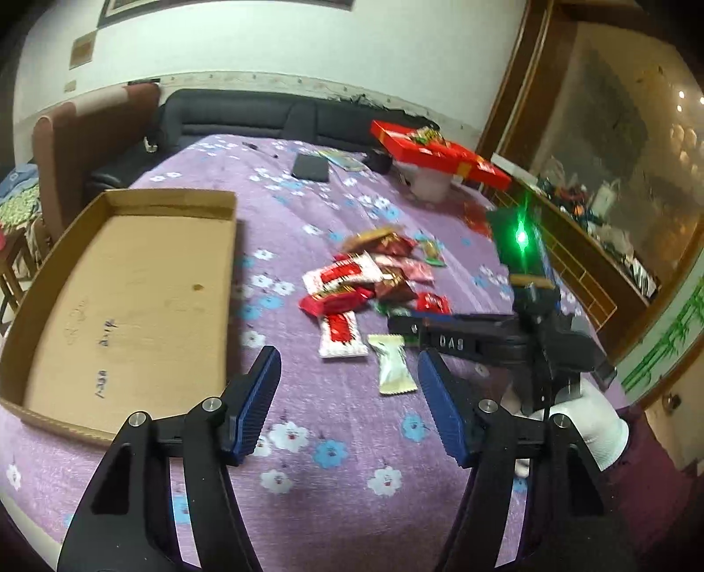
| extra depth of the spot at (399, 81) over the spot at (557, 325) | 1262 mm |
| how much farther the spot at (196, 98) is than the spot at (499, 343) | 968 mm |
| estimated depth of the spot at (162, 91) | 1114 mm |
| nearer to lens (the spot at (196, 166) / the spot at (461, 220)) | the spot at (196, 166) |
